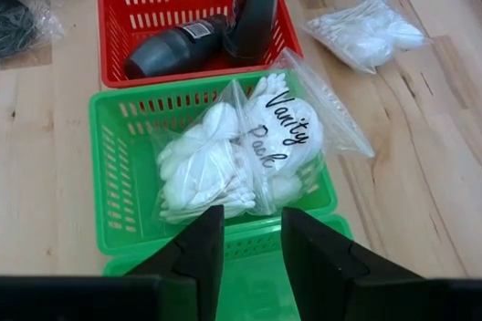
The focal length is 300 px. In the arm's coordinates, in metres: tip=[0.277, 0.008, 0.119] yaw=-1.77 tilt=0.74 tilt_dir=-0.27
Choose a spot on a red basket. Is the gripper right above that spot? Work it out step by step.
Red basket: pixel (131, 18)
Going straight down, the gripper lands at: (233, 242)
Offset right in the image ≈ -0.094 m
Offset up in the image ≈ 0.211 m
Image right, in the arm's axes = (cos(yaw), sin(yaw)) = (cos(-1.77), sin(-1.77)) = (-0.198, -0.980)
Image up, in the arm's axes = (-sin(yaw), cos(yaw)) = (0.980, -0.198)
Move = offset right × image right + offset up × image up = -0.094 × (-0.198, -0.980) + 0.211 × (0.980, -0.198) = (0.225, 0.050) m
New position = tip + move = (0.277, 0.008) + (0.225, 0.050) = (0.502, 0.058) m
Distance to move = √(0.225² + 0.050²) = 0.230 m
Lined up (within 0.02 m)? 0.230 ≥ 0.02, so no
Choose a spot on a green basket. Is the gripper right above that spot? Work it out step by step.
Green basket: pixel (131, 110)
Going straight down, the gripper lands at: (233, 242)
Offset right in the image ≈ -0.076 m
Offset up in the image ≈ 0.099 m
Image right, in the arm's axes = (cos(yaw), sin(yaw)) = (cos(-1.77), sin(-1.77)) = (-0.198, -0.980)
Image up, in the arm's axes = (-sin(yaw), cos(yaw)) = (0.980, -0.198)
Move = offset right × image right + offset up × image up = -0.076 × (-0.198, -0.980) + 0.099 × (0.980, -0.198) = (0.112, 0.055) m
New position = tip + move = (0.277, 0.008) + (0.112, 0.055) = (0.389, 0.063) m
Distance to move = √(0.112² + 0.055²) = 0.125 m
Lined up (within 0.02 m)? 0.125 ≥ 0.02, so no
